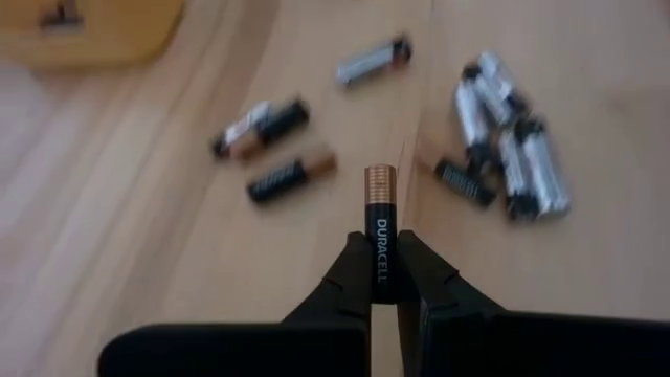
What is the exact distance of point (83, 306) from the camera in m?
0.168

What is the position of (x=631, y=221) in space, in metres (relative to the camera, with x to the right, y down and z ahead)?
(0.129, 0.013, 0.146)

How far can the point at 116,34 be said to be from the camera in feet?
0.736

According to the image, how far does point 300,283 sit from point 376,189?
0.074m

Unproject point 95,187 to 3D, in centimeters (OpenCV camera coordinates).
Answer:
(-14.6, -0.2, 20.3)

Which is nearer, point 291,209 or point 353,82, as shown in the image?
point 291,209

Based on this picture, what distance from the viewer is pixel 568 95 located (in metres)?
0.181

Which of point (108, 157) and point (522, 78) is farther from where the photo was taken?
point (108, 157)

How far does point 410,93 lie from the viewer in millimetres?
199

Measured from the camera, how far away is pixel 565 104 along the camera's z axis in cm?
17.9

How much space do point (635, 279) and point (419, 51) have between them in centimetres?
16.2

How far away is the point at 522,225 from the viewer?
152mm

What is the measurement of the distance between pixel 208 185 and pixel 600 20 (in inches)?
9.95

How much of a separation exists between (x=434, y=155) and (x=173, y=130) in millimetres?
162

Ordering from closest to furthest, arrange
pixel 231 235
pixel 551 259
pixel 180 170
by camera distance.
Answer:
1. pixel 551 259
2. pixel 231 235
3. pixel 180 170

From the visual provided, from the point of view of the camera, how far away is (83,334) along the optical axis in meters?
0.161

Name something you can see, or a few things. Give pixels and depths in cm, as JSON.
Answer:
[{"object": "black-and-copper Duracell battery", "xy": [379, 230], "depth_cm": 9.8}]

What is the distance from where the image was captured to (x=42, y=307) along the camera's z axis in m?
0.171
